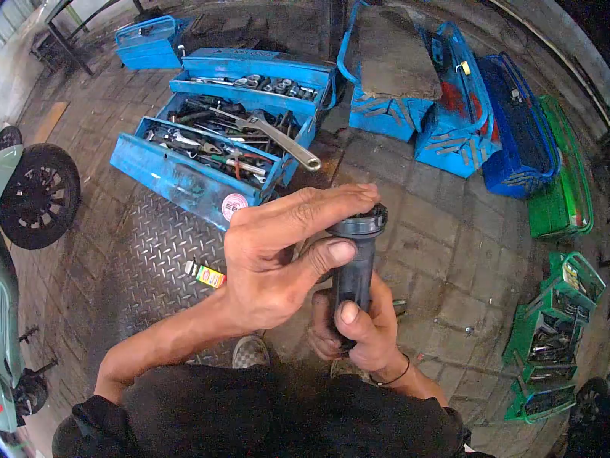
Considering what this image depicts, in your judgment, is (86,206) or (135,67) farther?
(135,67)

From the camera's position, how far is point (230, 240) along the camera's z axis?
145 mm

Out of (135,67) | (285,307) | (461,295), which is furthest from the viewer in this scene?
(135,67)

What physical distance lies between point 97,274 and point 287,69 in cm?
94.7

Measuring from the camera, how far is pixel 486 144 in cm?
45.4

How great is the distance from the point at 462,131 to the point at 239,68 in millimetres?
680

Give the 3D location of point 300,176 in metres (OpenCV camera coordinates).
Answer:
(-0.013, -0.149, 0.666)

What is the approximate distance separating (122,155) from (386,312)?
0.744 metres

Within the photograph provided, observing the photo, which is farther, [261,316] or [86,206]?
[86,206]

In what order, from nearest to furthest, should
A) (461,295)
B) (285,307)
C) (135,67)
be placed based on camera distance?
(285,307), (461,295), (135,67)

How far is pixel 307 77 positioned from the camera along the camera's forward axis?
574 mm

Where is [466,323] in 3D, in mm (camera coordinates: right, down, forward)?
(488, 280, 544)

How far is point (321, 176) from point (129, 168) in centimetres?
55.8

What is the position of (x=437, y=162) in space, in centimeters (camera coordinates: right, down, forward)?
(40.8, -20.2, 62.2)

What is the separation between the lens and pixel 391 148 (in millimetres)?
684

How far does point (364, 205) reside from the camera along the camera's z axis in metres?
0.146

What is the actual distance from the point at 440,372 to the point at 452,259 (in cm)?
33.8

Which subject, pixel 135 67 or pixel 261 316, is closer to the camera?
pixel 261 316

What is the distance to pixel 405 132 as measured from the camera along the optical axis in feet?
2.053

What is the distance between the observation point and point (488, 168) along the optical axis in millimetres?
598

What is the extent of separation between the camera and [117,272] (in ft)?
1.961

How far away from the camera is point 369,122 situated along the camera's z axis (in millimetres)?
640

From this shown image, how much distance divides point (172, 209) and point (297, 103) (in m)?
0.487
